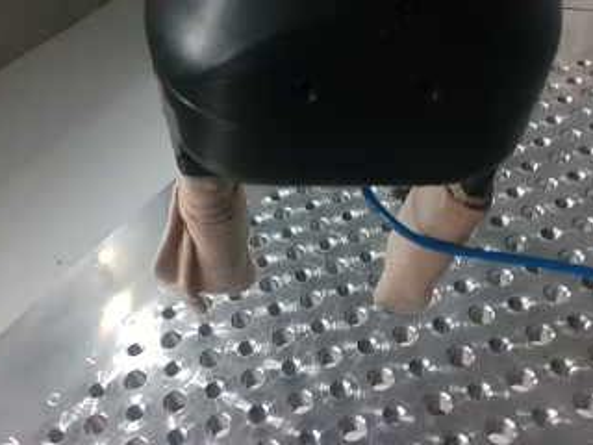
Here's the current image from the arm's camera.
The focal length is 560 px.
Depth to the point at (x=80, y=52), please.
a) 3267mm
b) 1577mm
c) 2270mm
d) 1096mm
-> c) 2270mm
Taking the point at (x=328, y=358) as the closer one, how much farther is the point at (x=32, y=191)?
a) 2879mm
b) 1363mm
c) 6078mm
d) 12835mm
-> b) 1363mm
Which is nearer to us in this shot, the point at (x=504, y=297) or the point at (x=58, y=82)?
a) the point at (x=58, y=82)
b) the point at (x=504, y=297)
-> b) the point at (x=504, y=297)
